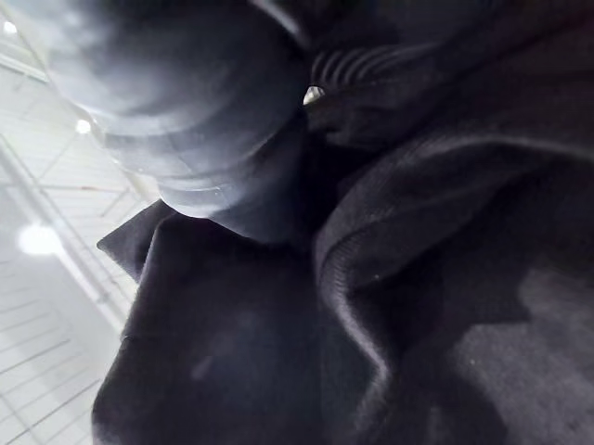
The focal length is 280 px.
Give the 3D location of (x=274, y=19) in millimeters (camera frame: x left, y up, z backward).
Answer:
(2, 33, -44)

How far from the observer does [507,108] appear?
0.061m

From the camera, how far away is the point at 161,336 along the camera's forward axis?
0.240 ft

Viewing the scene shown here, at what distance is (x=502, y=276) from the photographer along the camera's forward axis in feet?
0.227

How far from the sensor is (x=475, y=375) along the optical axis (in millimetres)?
70

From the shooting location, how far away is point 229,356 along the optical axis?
0.241 ft

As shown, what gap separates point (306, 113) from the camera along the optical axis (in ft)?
0.240

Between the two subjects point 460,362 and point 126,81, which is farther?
point 460,362

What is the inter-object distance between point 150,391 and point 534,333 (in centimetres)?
8.9

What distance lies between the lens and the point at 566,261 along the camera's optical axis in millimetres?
63

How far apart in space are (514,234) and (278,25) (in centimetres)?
7.0

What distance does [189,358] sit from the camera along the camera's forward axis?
0.237ft

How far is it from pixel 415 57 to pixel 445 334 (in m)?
0.069

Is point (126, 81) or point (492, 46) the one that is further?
point (492, 46)

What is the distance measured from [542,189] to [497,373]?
4.7 cm

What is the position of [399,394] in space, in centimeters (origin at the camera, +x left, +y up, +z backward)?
(-2.6, -3.8, -6.6)

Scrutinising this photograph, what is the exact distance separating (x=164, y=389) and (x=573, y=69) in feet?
0.378

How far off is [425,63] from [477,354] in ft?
0.240

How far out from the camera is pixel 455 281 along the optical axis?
0.242 ft

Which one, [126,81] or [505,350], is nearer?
[126,81]

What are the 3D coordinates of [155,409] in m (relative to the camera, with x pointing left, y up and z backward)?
(0.031, -0.041, -0.065)
